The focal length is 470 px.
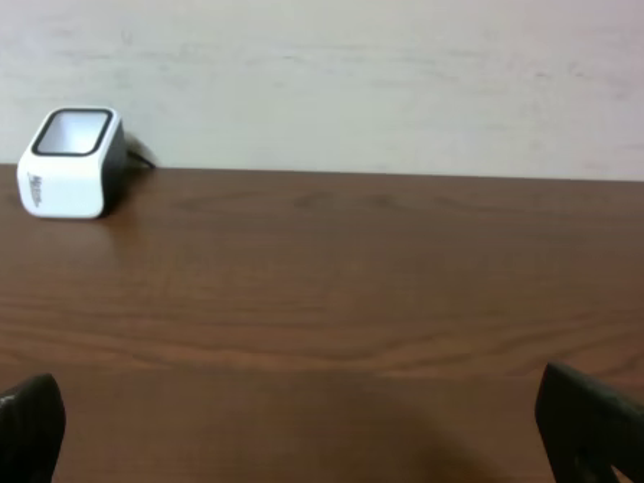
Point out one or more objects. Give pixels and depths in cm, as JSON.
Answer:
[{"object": "scanner", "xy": [74, 163], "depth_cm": 45.0}, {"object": "pale wall", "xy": [409, 56], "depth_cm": 54.2}]

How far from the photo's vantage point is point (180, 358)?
1.059 feet

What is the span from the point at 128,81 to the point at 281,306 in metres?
0.356

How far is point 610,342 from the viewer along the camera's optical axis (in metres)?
0.365

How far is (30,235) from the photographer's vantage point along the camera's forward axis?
0.446 meters

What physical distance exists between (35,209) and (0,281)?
10.9cm

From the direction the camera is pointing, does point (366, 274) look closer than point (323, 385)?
No

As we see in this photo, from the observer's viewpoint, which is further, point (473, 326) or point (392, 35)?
point (392, 35)

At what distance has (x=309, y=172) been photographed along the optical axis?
0.610m

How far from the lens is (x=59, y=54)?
1.727 ft

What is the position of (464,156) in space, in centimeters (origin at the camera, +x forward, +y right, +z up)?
(60.5, 17.9, 10.8)

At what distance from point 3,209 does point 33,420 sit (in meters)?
0.510

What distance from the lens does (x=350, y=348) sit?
342 millimetres

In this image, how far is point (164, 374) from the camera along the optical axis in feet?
1.014

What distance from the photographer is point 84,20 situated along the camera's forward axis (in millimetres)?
510

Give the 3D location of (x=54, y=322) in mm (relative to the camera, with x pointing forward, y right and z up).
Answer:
(344, -206, -62)

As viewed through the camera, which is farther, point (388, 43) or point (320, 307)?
point (388, 43)

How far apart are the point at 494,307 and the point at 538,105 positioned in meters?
0.307
